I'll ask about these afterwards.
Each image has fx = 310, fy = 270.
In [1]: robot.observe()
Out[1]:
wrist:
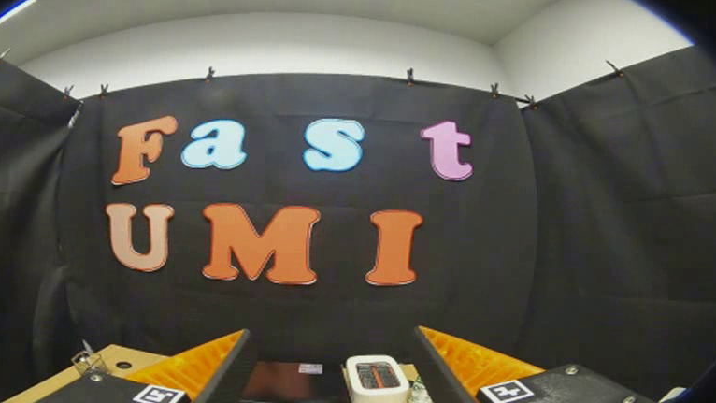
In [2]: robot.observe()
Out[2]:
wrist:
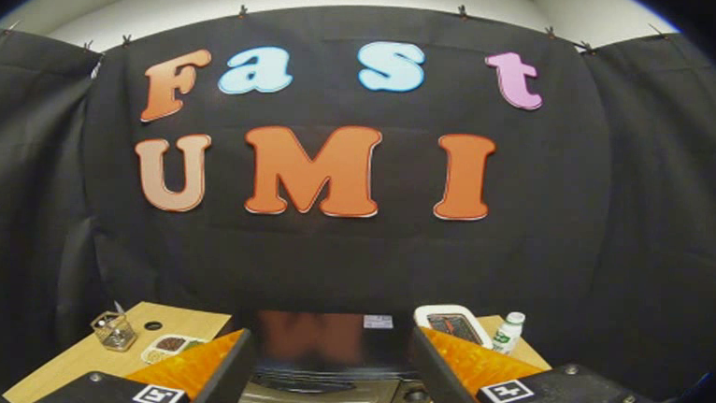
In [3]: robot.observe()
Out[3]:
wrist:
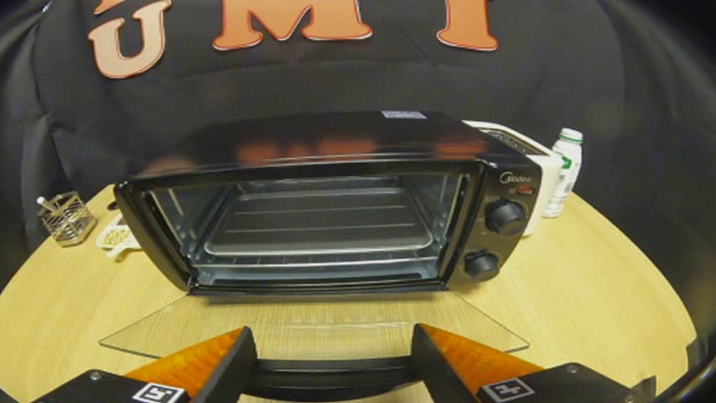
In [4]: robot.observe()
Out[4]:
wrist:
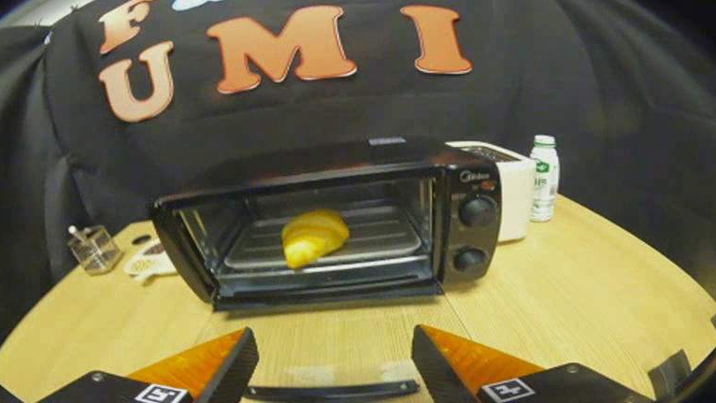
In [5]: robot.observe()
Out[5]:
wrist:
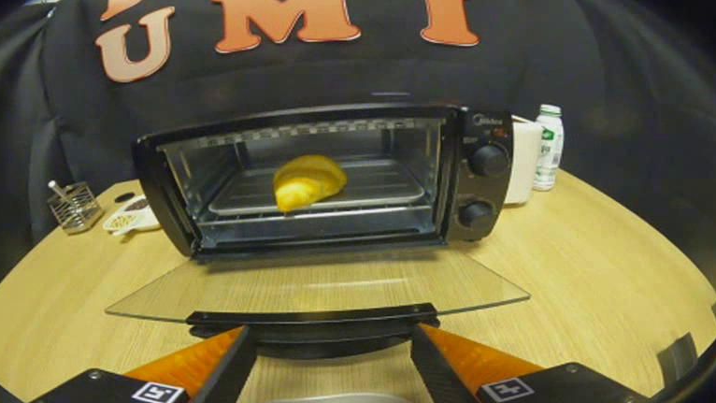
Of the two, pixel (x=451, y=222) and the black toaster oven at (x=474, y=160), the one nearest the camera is the black toaster oven at (x=474, y=160).
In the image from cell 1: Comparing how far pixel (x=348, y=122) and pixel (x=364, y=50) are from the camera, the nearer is pixel (x=348, y=122).
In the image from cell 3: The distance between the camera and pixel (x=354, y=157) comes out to 23.2 centimetres.
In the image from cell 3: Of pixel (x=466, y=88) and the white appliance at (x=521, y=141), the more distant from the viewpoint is pixel (x=466, y=88).
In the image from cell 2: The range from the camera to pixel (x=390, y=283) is 88.7 centimetres.
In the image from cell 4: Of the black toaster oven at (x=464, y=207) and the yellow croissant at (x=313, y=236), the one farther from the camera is the yellow croissant.
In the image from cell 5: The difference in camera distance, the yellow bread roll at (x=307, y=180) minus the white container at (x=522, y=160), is -8.6 centimetres.
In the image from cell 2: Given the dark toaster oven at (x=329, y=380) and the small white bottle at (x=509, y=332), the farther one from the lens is the small white bottle.
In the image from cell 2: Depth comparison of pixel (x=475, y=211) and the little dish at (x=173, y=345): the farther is pixel (x=475, y=211).
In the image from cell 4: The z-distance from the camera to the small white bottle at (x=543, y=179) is 48.4 centimetres.
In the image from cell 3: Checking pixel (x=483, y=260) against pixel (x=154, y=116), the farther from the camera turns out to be pixel (x=154, y=116).
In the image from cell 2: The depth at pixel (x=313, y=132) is 85.3 centimetres.
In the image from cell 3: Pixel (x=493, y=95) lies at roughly 71.4 centimetres from the camera.
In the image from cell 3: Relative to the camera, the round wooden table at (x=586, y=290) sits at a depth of 32.2 centimetres.
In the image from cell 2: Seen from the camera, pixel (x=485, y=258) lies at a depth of 87.5 centimetres.
